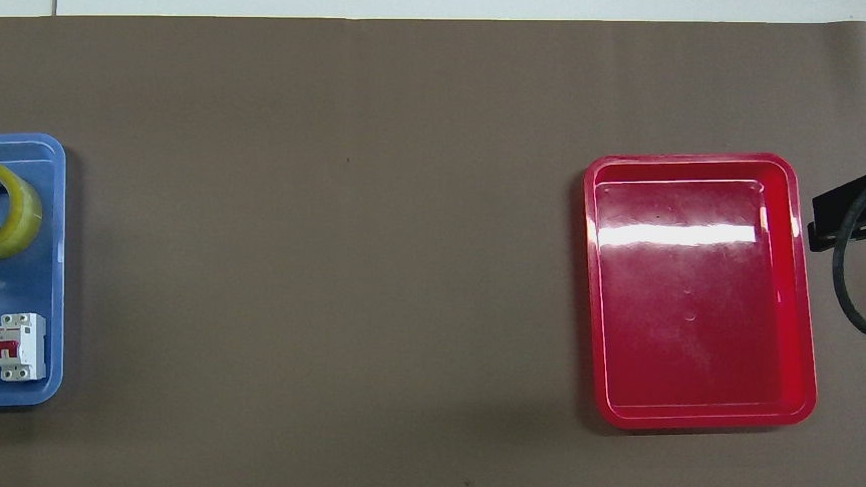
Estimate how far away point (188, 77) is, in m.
0.888
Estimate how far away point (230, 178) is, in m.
0.879
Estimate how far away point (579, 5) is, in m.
0.908
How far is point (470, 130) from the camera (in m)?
0.884
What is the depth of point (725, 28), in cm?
89.7
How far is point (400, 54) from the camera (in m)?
0.891
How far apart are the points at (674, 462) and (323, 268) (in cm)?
49.1
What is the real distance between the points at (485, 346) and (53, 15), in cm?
70.5
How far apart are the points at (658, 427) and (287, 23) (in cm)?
68.4
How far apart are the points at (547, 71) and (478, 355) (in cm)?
37.9
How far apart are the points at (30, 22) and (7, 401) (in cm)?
48.7
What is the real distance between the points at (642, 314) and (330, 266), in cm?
39.1
